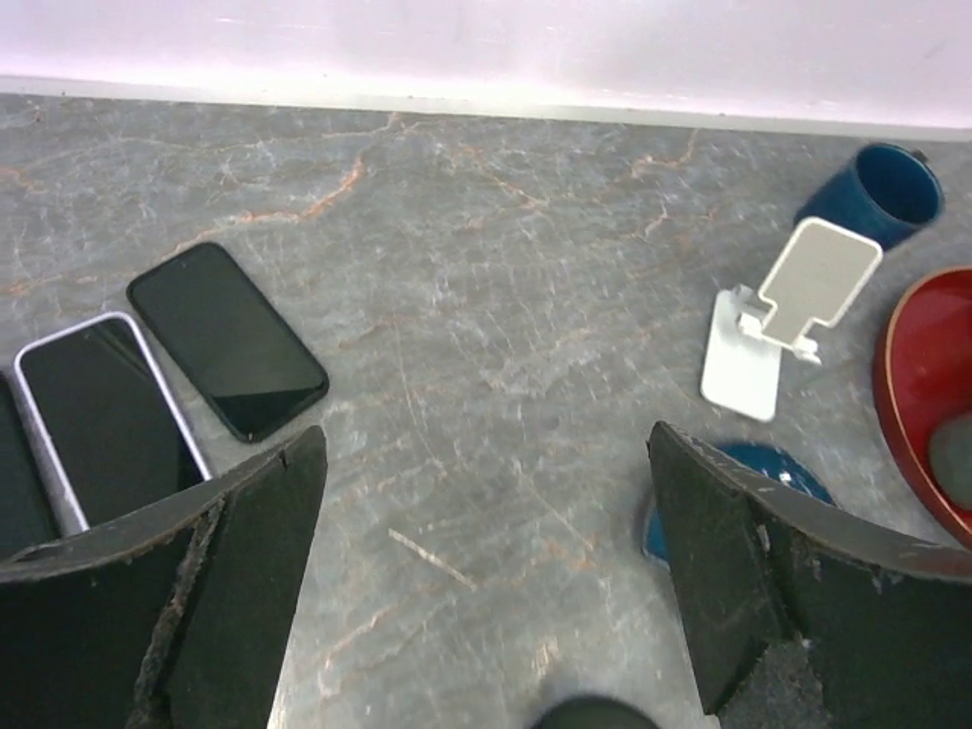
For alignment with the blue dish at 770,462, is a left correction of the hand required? No
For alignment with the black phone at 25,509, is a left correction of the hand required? Yes
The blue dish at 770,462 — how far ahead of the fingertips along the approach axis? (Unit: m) 0.146
